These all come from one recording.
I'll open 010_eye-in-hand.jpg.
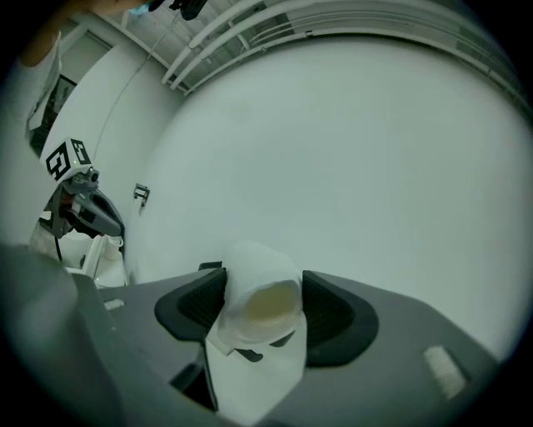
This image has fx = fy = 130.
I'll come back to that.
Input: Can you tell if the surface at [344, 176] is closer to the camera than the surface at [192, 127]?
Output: Yes
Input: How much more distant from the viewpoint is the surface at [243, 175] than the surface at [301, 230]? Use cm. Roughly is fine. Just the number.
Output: 9
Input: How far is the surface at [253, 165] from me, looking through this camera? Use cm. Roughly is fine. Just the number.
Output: 28
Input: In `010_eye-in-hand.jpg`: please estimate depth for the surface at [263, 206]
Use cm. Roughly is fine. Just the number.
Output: 24
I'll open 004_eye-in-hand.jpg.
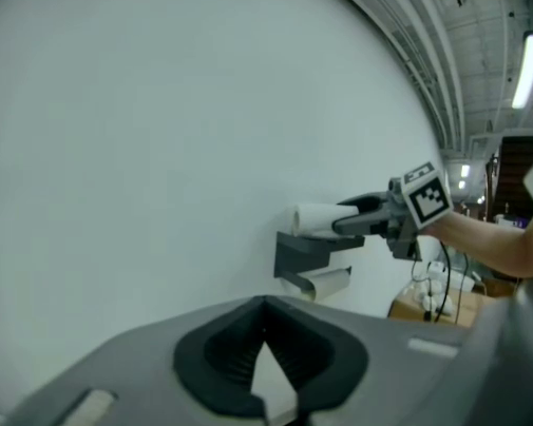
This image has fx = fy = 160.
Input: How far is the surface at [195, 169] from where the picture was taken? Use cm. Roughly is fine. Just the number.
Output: 21
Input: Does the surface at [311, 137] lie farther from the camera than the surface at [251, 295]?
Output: Yes
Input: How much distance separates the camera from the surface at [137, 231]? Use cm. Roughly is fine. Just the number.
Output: 17
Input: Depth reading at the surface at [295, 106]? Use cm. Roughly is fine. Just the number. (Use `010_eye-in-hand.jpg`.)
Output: 28
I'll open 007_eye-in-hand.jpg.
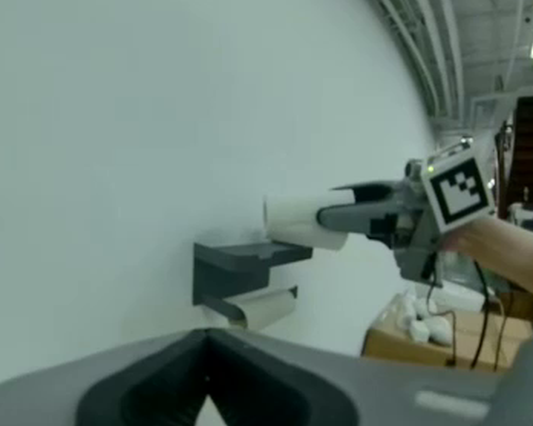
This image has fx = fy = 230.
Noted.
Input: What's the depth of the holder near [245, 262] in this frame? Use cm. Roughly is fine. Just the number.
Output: 26
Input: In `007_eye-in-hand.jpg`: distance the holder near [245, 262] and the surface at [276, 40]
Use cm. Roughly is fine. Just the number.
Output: 45
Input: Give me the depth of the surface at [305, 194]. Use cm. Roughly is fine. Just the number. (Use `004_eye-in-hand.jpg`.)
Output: 31
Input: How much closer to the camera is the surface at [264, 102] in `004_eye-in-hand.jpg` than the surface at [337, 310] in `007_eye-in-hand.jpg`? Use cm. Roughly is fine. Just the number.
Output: 41
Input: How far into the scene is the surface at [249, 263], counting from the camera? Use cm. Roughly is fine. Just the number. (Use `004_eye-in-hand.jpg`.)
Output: 26
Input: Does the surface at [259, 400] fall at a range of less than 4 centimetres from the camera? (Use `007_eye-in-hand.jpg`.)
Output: No
